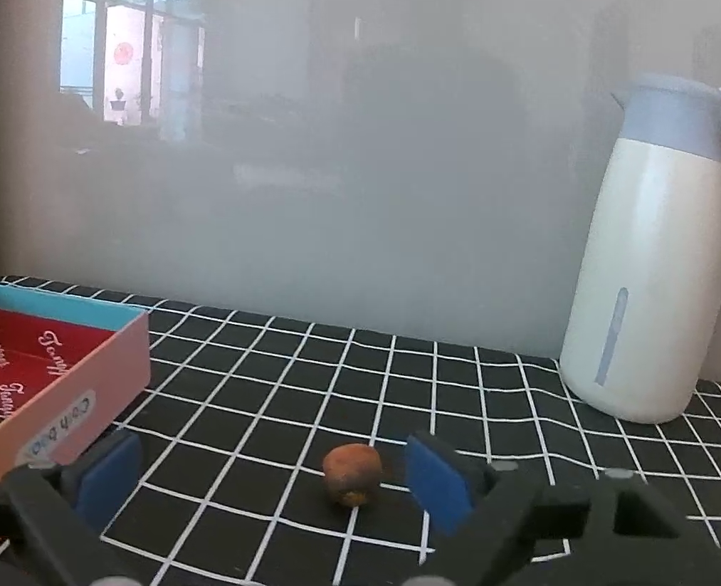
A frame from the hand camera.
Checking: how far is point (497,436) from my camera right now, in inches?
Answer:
about 13.5 inches
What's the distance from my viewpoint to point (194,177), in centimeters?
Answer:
about 50.1 centimeters
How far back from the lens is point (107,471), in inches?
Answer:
about 3.8 inches
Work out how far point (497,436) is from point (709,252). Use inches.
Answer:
about 8.1 inches
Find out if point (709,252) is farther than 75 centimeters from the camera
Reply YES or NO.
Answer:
NO
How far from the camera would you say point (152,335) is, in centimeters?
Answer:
about 42.5 centimeters
